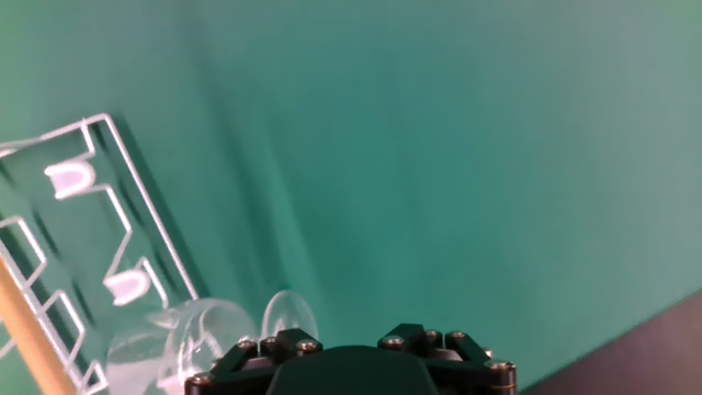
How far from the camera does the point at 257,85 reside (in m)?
0.351

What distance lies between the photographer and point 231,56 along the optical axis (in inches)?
13.60
